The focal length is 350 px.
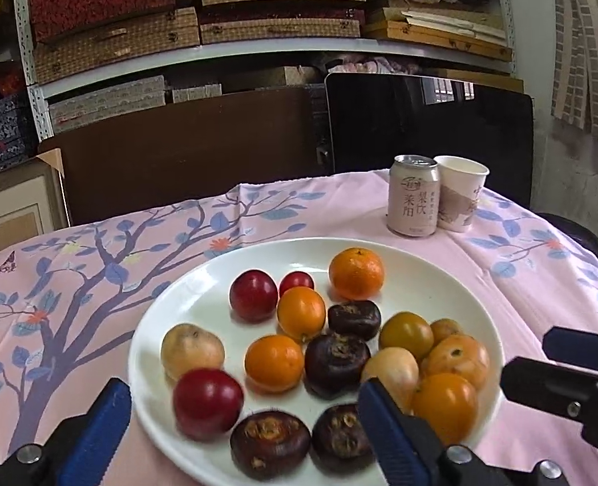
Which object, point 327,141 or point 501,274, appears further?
point 327,141

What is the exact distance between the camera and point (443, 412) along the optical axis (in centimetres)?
15.2

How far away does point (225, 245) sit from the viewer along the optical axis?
40.5 cm

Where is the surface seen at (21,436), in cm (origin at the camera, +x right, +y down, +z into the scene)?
(-19.6, 13.4, 16.3)

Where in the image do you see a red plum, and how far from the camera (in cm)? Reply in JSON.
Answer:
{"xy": [207, 404], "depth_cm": 16.3}

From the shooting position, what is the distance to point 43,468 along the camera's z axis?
0.169ft

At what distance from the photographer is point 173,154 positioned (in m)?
1.02

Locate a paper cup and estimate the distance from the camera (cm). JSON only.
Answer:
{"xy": [461, 193], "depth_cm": 39.9}

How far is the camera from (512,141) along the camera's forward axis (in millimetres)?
1235

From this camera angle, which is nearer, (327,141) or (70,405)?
(70,405)

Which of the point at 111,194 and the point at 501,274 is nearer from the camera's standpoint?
the point at 501,274

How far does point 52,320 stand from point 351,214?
38.6 centimetres

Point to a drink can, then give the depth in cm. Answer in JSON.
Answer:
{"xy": [413, 195], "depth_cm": 39.4}

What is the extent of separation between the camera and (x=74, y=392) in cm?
20.7

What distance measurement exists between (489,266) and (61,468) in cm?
39.5

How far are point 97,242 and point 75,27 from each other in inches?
31.03

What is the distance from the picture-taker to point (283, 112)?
3.542 ft

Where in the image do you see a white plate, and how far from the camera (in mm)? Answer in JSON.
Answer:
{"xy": [437, 271], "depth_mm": 287}

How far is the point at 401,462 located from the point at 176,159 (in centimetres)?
108.4

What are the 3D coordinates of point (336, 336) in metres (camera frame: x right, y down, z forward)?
(0.025, 0.060, 0.225)

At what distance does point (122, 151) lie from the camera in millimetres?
971
